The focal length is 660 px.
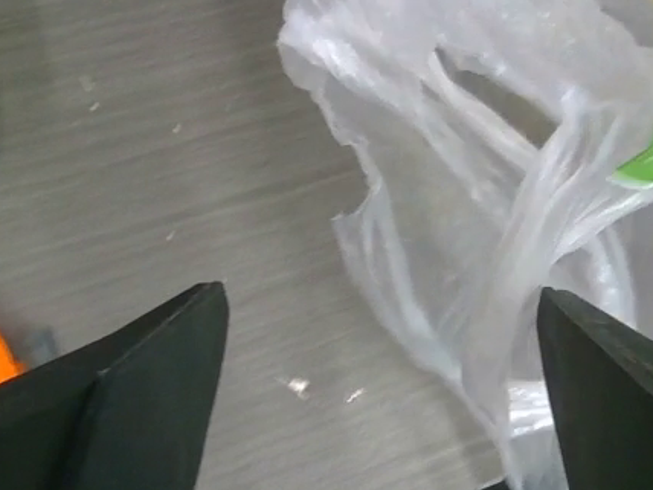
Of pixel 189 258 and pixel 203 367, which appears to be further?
pixel 189 258

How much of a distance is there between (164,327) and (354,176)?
34.6 cm

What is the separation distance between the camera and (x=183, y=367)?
0.124 meters

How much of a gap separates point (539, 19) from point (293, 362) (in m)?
0.299

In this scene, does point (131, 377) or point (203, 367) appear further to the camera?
point (203, 367)

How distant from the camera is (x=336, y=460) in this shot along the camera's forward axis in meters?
0.424

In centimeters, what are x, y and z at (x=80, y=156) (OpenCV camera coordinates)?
(-16.0, -5.8, 44.7)

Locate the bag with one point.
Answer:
[510, 156]

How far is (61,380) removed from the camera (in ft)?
0.313

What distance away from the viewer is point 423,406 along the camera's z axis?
432 mm

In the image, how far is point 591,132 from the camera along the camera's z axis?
0.168 meters

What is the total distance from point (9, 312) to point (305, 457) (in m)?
0.205

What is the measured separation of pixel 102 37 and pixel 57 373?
411 mm

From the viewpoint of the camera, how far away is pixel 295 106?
1.514 feet

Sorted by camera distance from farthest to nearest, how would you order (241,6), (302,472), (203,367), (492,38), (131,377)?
1. (241,6)
2. (302,472)
3. (492,38)
4. (203,367)
5. (131,377)

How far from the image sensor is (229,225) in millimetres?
445

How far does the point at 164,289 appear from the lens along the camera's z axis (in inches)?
17.18

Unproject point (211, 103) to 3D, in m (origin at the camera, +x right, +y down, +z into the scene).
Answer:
(-0.078, -0.098, 0.458)
